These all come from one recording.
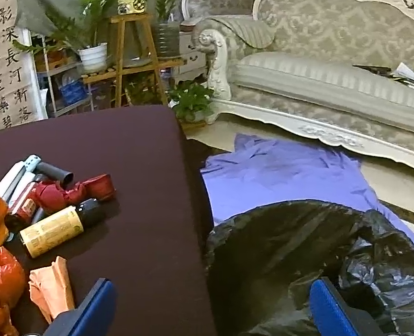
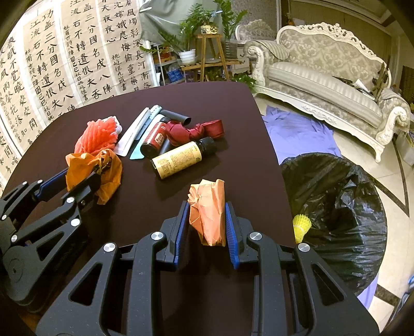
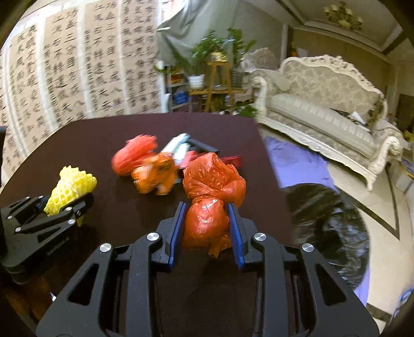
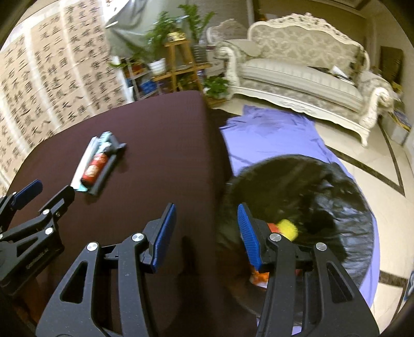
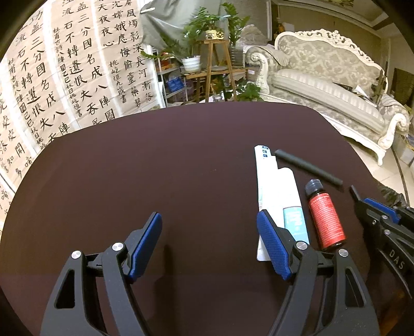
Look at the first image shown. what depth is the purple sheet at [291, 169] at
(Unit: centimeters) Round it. 144 centimeters from the camera.
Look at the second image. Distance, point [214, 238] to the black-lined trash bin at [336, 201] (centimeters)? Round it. Around 32 centimeters, point to point.
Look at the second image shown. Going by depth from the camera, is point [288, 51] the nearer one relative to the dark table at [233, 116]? no
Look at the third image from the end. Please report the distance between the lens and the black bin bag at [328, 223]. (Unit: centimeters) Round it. I'd estimate 30 centimeters.
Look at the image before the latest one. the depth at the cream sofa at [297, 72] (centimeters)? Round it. It's 106 centimeters away.
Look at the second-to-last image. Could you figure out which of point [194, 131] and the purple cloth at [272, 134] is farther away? The purple cloth at [272, 134] lies farther out.
